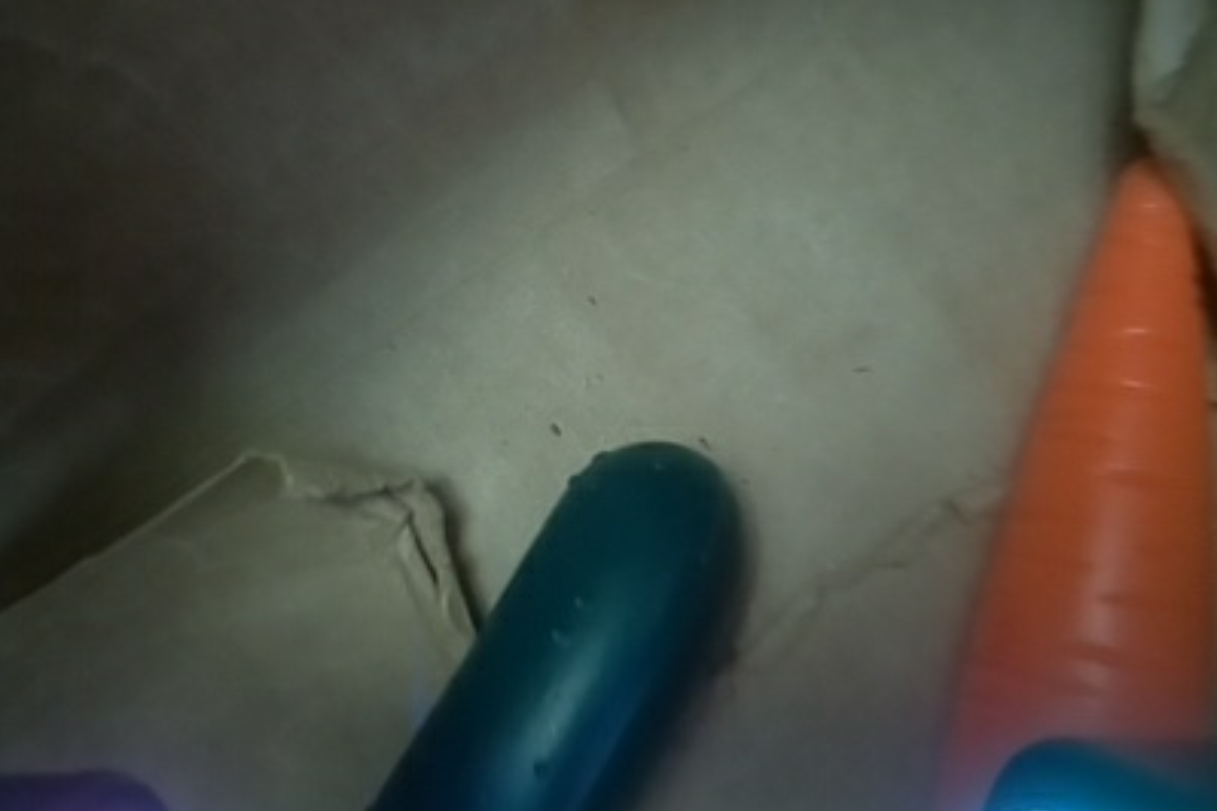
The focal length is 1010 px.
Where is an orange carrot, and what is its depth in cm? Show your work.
Location: (1087, 644)
Endpoints: (1002, 525), (1214, 569)
Apparent size = √((1214 - 1002)² + (569 - 525)²) = 217 px
Physical size ≈ 2.3 cm
Distance = focal length × physical size / apparent size = 1010 × 2.3 / 217 = 10.7 cm
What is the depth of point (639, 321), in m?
0.130
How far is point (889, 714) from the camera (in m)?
0.127
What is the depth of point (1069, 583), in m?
0.109
